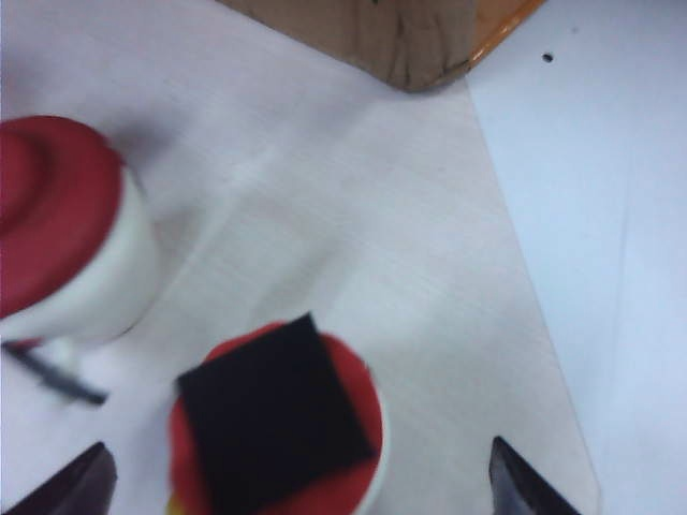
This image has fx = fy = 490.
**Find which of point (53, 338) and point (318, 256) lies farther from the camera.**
point (318, 256)

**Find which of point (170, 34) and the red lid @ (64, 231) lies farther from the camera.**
point (170, 34)

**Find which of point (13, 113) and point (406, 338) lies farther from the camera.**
point (13, 113)

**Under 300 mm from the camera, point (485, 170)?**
yes

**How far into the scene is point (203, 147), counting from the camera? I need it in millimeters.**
218 mm

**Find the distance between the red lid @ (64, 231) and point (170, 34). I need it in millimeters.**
169 mm

